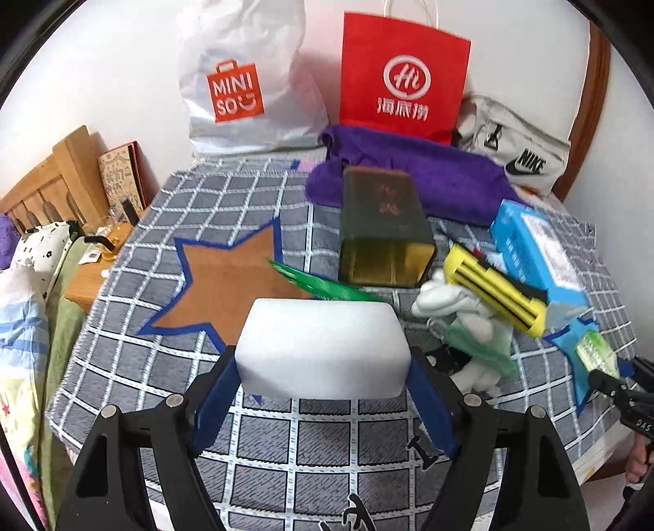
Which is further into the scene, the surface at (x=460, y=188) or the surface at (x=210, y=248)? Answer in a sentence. Between the surface at (x=460, y=188) and the surface at (x=210, y=248), the more distant from the lens is the surface at (x=460, y=188).
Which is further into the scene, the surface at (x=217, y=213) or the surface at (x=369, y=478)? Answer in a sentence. Between the surface at (x=217, y=213) and the surface at (x=369, y=478), the more distant from the lens is the surface at (x=217, y=213).
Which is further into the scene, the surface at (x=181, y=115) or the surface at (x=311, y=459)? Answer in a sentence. Between the surface at (x=181, y=115) and the surface at (x=311, y=459), the more distant from the lens is the surface at (x=181, y=115).
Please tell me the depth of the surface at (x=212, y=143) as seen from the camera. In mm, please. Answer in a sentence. The distance between the lens and the surface at (x=212, y=143) is 369 millimeters.
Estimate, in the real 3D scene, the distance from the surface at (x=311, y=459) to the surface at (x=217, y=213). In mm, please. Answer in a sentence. The estimated distance from the surface at (x=217, y=213) to the surface at (x=311, y=459) is 288 millimeters.
